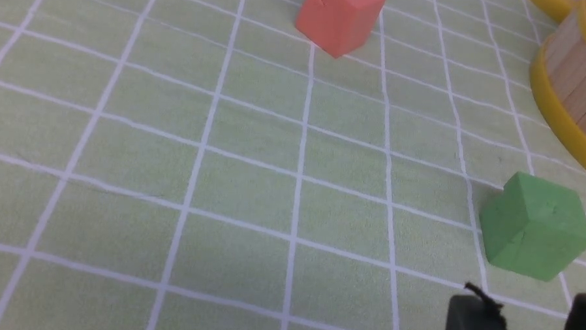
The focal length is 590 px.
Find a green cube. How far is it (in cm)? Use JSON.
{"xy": [532, 218], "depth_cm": 27.0}
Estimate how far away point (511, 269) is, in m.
0.29
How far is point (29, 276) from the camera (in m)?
0.20
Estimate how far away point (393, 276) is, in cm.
26.4
